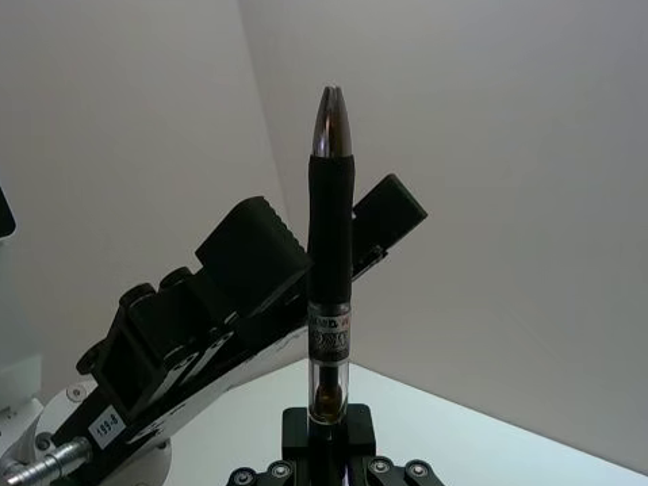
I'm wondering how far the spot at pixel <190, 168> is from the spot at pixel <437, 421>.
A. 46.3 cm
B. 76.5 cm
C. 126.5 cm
A
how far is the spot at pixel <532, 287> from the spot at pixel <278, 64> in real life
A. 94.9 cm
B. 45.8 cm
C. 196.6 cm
B
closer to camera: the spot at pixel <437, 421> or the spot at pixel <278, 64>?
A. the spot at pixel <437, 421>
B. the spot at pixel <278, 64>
A
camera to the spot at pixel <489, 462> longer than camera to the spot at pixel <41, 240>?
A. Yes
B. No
B
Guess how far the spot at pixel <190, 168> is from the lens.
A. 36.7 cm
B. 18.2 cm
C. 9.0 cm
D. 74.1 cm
D
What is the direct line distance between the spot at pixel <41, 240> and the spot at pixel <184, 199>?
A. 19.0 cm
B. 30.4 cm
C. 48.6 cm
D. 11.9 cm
A
